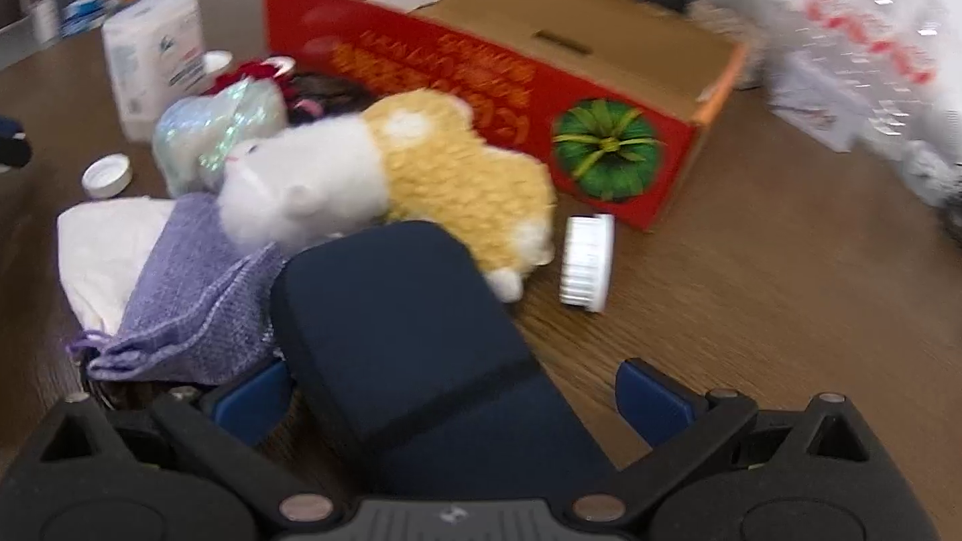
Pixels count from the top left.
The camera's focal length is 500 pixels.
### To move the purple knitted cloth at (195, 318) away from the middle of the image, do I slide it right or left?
left

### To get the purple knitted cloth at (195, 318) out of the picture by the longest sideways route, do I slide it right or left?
right

